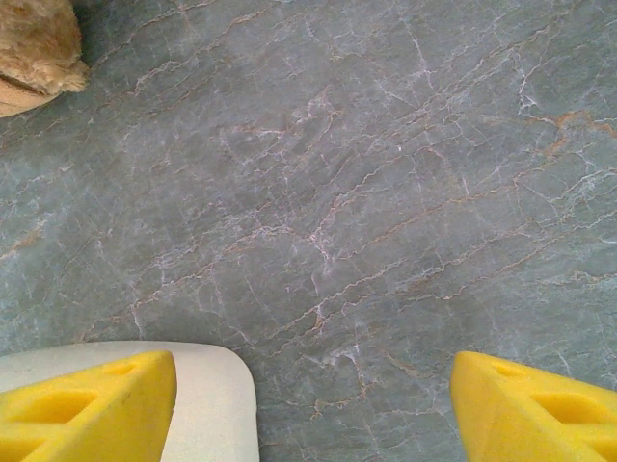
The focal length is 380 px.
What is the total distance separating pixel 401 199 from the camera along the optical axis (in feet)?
0.730

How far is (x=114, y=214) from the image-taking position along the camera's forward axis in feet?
0.925

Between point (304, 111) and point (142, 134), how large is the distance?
127 mm

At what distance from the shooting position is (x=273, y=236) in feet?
0.800

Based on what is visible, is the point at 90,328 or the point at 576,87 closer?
the point at 576,87

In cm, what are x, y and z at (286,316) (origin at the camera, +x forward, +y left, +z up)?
(23.8, 1.6, -5.6)

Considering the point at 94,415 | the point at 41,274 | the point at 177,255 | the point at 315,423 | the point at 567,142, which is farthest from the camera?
the point at 41,274

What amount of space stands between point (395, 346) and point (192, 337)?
13.6cm

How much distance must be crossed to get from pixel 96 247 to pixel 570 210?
0.313 meters

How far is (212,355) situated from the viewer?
0.789 feet

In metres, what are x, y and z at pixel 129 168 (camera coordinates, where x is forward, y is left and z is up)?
(0.281, 0.137, 0.044)

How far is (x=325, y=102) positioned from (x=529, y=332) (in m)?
0.178

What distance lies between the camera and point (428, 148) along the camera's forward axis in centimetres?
22.0

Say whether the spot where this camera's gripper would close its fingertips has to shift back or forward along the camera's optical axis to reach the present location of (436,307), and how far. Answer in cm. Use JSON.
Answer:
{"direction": "forward", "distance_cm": 12.0}

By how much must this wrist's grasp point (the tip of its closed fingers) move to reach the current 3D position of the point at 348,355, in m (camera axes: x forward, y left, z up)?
(0.132, -0.021, -0.041)

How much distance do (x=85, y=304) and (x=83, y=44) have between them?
0.208 m

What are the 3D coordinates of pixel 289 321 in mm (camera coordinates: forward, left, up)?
(237, 14, -59)

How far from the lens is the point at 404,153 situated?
0.224 m

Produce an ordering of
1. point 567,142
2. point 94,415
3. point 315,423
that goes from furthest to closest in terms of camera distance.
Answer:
1. point 315,423
2. point 567,142
3. point 94,415

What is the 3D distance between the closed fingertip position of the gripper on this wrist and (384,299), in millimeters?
135

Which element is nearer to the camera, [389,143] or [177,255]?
[389,143]

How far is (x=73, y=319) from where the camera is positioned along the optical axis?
28.6 centimetres

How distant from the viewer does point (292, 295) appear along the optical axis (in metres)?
0.238

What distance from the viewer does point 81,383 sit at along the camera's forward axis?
0.073 metres

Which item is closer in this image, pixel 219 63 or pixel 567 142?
pixel 567 142

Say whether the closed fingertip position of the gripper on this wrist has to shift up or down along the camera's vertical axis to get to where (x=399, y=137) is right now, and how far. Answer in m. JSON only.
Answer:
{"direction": "up", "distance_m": 0.090}

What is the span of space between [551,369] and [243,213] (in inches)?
7.82
